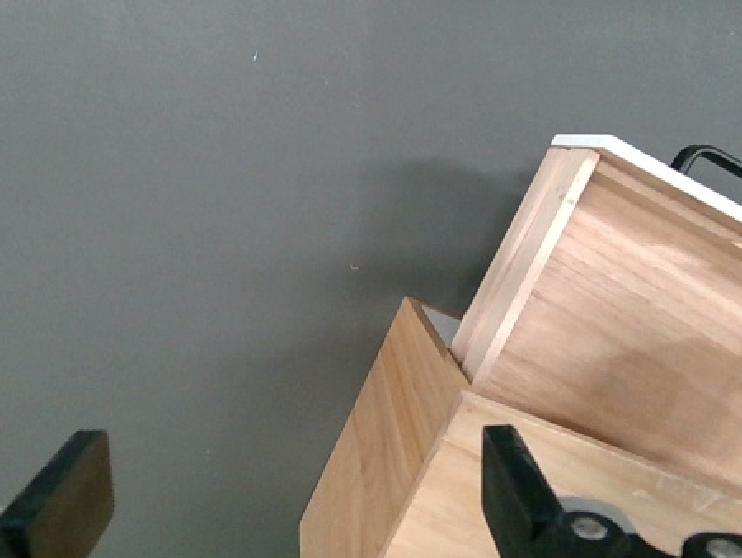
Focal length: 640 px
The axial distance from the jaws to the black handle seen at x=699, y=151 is 0.28 meters.
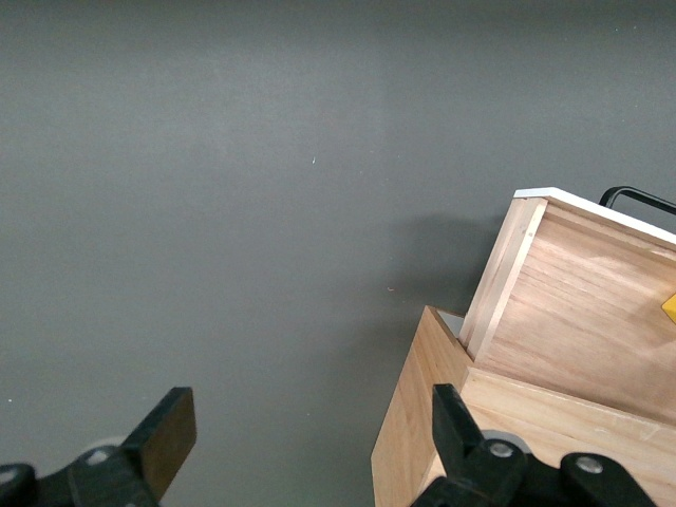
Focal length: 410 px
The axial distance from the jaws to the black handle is 0.25 meters.
